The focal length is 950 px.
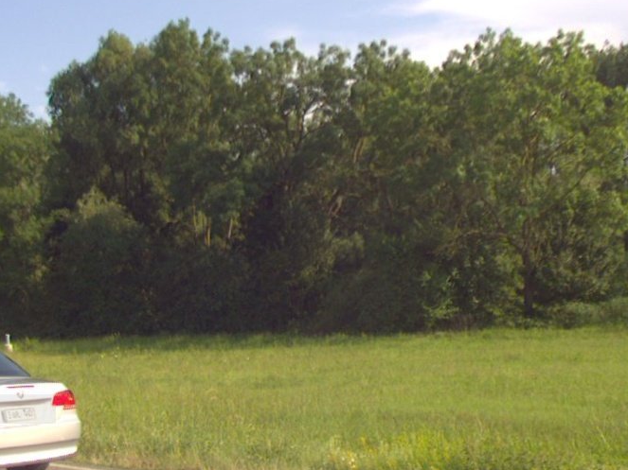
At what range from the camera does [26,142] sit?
56.9 metres

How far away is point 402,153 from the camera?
140 feet

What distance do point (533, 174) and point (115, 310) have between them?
2437 centimetres

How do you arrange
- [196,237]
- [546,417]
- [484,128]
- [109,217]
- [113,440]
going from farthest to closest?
[196,237] > [109,217] > [484,128] > [546,417] > [113,440]

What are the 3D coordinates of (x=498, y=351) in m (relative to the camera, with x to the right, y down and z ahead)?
(6.15, 3.85, 32.47)

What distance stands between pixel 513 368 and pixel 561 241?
754 inches

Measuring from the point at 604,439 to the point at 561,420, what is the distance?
1435mm

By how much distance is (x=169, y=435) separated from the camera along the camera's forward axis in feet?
23.8

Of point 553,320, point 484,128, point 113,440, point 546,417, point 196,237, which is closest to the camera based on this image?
point 113,440

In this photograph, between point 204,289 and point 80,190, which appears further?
point 80,190

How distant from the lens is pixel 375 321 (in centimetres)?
4573

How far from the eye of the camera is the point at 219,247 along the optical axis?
208 feet

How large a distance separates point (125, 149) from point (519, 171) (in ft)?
86.7

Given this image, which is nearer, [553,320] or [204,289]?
[553,320]

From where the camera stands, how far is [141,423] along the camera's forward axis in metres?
7.49

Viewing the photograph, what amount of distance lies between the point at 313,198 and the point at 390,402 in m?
34.7

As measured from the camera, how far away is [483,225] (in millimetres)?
45902

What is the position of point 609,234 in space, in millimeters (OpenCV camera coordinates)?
(14331, 47, 48345)

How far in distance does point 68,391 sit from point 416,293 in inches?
1486

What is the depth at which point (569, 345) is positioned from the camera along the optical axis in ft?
110

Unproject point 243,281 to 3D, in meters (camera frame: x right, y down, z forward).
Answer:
(-3.81, 2.41, 50.79)

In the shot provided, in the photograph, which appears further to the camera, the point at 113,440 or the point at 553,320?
the point at 553,320

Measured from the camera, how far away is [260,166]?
164 feet
